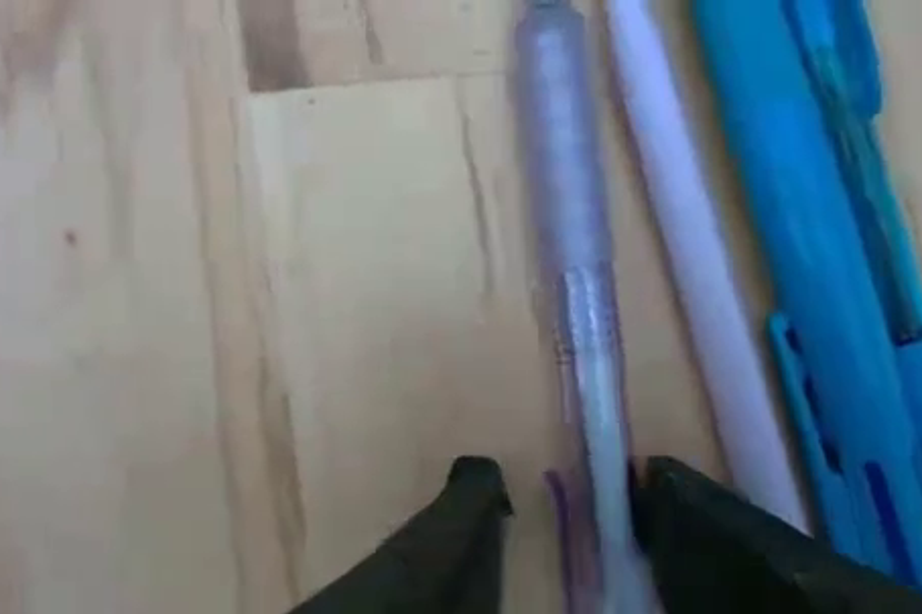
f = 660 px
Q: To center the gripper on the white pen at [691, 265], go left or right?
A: right
